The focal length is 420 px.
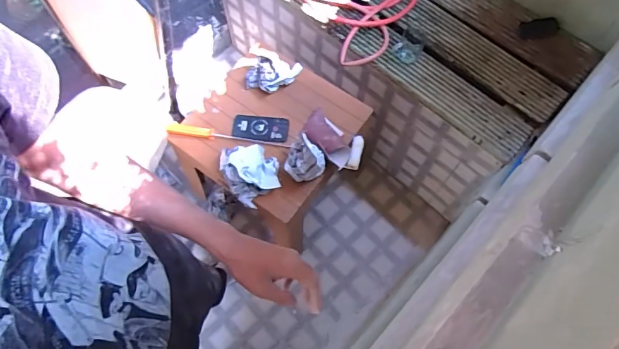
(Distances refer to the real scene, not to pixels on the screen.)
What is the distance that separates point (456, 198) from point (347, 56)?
63.1cm

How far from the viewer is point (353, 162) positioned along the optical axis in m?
1.216

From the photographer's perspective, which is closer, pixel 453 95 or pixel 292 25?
pixel 453 95

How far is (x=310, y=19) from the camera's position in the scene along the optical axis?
1.355 meters

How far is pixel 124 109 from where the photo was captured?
4.153 feet

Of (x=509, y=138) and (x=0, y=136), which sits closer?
(x=0, y=136)

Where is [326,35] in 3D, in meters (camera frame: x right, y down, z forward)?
(0.056, -0.450, 1.351)

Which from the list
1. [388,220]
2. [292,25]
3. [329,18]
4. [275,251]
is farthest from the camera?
[388,220]

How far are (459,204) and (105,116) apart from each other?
1208mm

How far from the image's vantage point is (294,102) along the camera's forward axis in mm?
1311

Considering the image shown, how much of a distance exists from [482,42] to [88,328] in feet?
4.419

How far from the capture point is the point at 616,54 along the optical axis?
98.7 centimetres

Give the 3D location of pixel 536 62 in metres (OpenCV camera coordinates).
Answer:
(0.691, -0.341, 1.266)

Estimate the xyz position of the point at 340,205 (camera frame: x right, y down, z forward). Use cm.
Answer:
(12.6, 12.6, 167.6)

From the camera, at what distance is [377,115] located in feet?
4.728

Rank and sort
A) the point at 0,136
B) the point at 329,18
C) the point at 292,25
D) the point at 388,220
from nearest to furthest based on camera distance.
1. the point at 0,136
2. the point at 329,18
3. the point at 292,25
4. the point at 388,220

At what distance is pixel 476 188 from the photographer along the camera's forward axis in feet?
4.402

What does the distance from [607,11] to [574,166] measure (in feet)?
3.218

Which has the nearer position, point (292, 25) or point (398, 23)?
point (398, 23)

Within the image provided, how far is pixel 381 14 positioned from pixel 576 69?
603 mm

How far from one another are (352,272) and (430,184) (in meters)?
0.446

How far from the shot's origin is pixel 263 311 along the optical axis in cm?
151.3

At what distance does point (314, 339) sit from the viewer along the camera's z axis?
1.475m
